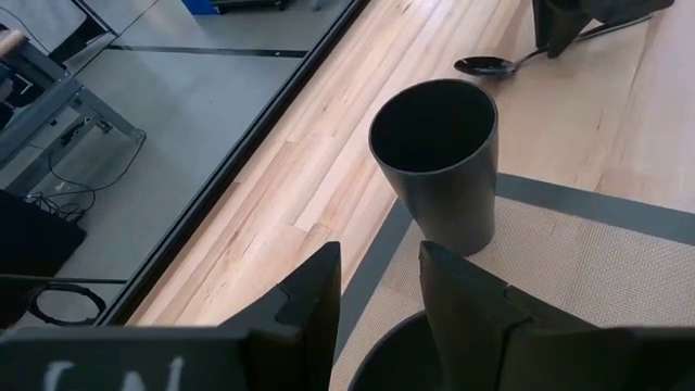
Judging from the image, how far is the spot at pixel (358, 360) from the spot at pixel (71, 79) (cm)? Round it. The direct distance between the spot at pixel (358, 360) and the spot at pixel (71, 79) works out to 282 cm.
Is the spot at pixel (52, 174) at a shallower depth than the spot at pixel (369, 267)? No.
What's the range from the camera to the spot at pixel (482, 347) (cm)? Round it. As far as I can tell, the spot at pixel (482, 347) is 7 cm from the camera.
